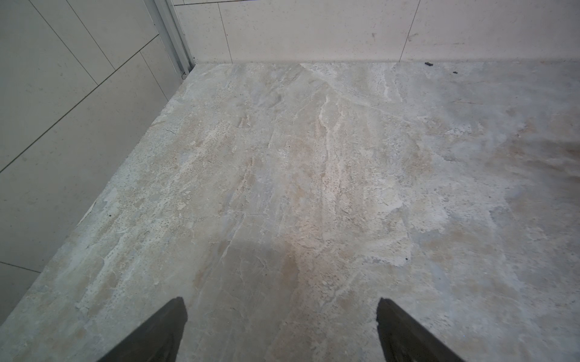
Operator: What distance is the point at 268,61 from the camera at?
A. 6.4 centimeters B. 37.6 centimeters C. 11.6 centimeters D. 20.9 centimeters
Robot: B.
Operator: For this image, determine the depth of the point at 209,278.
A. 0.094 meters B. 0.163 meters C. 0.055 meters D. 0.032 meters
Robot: B.
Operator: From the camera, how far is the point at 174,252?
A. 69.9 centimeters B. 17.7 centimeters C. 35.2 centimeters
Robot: B.
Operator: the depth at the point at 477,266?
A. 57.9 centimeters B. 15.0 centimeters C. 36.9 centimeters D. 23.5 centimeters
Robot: B.
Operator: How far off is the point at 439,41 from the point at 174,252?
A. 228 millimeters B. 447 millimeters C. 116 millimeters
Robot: B.
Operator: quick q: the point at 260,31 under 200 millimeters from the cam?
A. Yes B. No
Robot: B.
